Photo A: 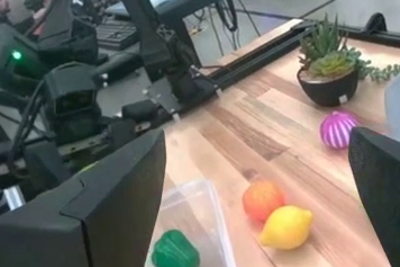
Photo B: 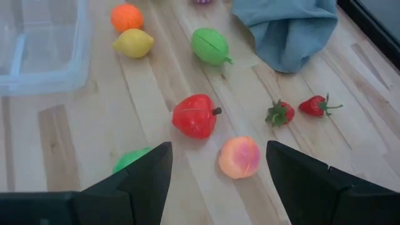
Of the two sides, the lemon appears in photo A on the right.
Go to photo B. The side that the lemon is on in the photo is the left.
